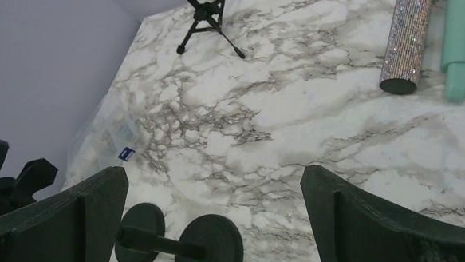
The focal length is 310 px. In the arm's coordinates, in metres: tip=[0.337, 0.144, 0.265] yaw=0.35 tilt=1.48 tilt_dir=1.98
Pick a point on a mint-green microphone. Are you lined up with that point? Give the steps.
Mint-green microphone: at (459, 53)
Going straight down, the gripper lands at: (361, 259)
Gap right in the picture: about 0.152 m
Gap up in the picture: about 0.174 m
Picture right, in the arm's axes = (cos(yaw), sin(yaw)) = (cos(0.35), sin(0.35)) = (0.939, 0.343)
Picture up, in the arm's axes = (-sin(yaw), cos(yaw)) = (-0.343, 0.939)
Move = gap right * picture right + gap up * picture up = 0.152 * (0.939, 0.343) + 0.174 * (-0.343, 0.939) = (0.083, 0.216) m
Goal = tip + move = (0.337, 0.144) + (0.083, 0.216) = (0.420, 0.360) m
Length of the move = sqrt(0.083^2 + 0.216^2) = 0.231 m
Lined up (within 0.02 m)? 0.231 >= 0.02, so no
